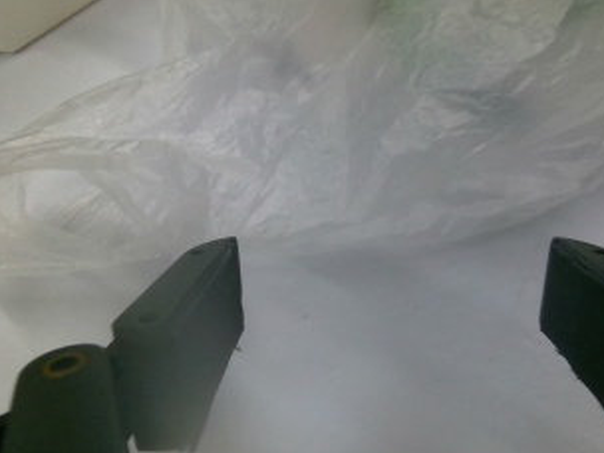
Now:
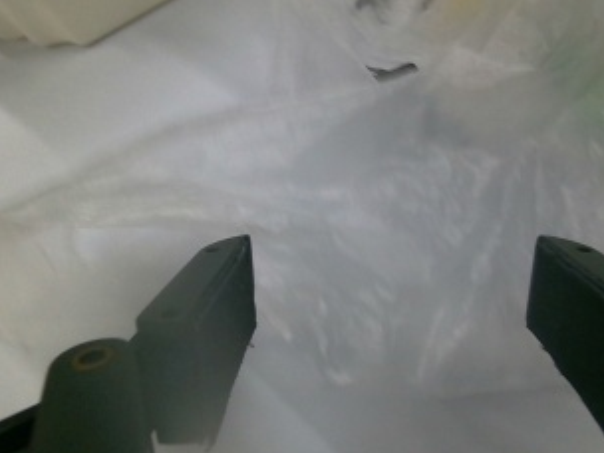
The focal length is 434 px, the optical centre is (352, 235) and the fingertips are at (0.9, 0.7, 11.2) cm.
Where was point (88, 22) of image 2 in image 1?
[13, 32]
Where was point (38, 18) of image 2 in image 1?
out of view
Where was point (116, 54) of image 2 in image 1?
[39, 56]
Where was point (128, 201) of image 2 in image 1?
[61, 157]
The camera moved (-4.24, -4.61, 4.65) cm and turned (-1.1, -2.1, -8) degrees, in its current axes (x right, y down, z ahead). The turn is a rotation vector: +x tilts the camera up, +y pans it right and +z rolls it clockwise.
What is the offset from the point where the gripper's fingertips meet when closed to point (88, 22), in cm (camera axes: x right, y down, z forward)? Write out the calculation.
Match in image 1: (13, 32)
Lens distortion: small
With the camera's turn undone = (13, 32) rotated by (1.1, 2.1, 8) degrees = (66, -16)
Shift in y = -16 - 22 = -38 px
Pixels from centre = -16 - 235 = -251 px
Depth = (focal length * move down - pixels from centre * move ahead) / shift = (434 * (-4.61) - (-251) * 4.65) / (-38) = (-2000.74 - (-1167.15)) / (-38) = -833.59 / (-38) = 21.9 cm
Right of the camera: about -13.6 cm
Down from the camera: about -10.8 cm
Offset = (right, down, depth) - fingertips = (-13.6, -10.8, 21.9) - (0.9, 0.7, 11.2) = (-14.5, -11.5, 10.7) cm
If I closed now, would that point be between the fingertips? no
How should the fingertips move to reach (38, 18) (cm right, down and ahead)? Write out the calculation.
Match in image 1: out of view, so can't triangulate
Depth by eye: about 20.1 cm
Right of the camera: about -14.7 cm
Down from the camera: about -10.2 cm
Offset = (right, down, depth) - fingertips = (-14.7, -10.2, 20.1) - (0.9, 0.7, 11.2) = (-15.6, -10.9, 8.9) cm
If I closed now, would that point be between the fingertips? no
